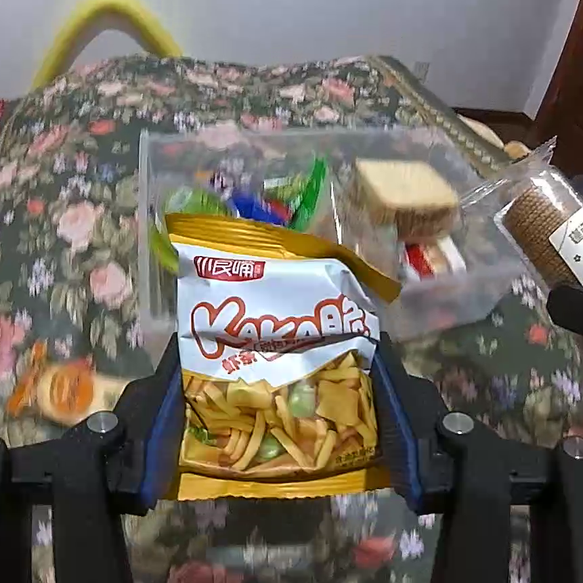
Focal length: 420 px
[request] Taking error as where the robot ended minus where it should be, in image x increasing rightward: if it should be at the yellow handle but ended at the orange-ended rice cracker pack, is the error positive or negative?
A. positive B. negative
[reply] A. positive
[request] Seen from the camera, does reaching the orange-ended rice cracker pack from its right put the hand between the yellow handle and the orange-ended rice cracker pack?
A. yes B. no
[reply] B. no
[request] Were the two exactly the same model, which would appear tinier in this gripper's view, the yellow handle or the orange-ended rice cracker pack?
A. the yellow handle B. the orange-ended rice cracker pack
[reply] A. the yellow handle
